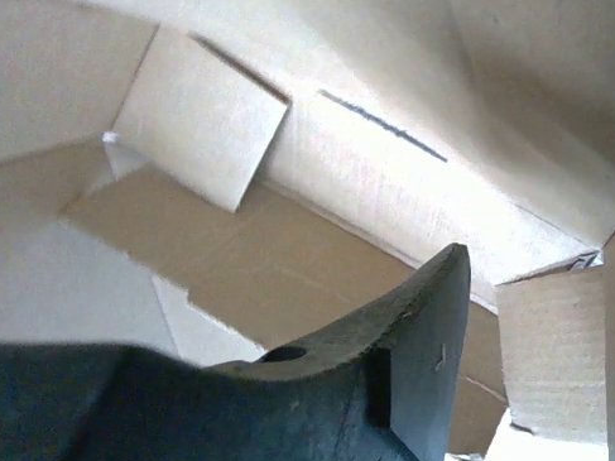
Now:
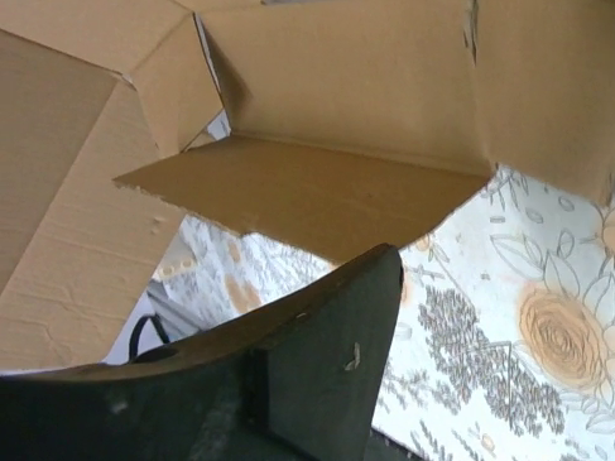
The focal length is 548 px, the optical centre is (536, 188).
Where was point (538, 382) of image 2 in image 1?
out of view
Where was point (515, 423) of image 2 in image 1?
out of view
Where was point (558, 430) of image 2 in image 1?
out of view
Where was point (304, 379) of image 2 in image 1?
on the gripper
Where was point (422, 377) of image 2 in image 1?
out of view
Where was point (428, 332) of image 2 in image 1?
out of view
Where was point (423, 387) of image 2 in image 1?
out of view
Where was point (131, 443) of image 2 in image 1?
on the gripper
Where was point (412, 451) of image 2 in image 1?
out of view
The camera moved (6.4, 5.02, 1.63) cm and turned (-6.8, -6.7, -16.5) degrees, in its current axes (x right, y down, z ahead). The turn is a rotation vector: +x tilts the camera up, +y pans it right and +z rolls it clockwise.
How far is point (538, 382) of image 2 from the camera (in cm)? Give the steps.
In image 1: out of view, so can't triangulate
Estimated depth ~ 21.3 cm
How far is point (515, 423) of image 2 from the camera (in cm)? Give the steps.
In image 1: out of view, so can't triangulate
Estimated depth ~ 23.3 cm
